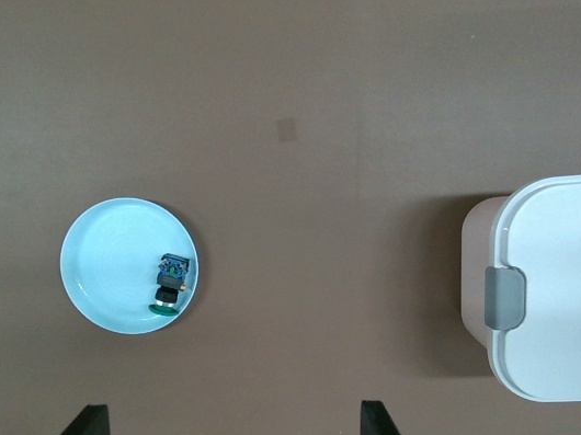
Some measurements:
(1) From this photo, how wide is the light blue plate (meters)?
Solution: 0.186 m
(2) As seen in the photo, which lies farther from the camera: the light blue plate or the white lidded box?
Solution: The light blue plate
